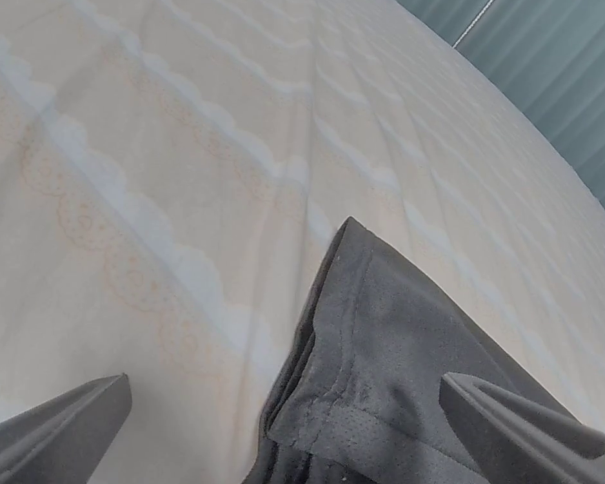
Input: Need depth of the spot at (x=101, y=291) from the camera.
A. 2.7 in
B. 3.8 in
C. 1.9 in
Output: B.
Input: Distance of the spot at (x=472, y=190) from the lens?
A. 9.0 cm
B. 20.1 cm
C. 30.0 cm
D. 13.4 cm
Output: C.
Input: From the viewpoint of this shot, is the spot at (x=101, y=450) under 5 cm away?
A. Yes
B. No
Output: B.
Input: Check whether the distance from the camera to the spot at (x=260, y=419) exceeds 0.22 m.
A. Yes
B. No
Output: B.
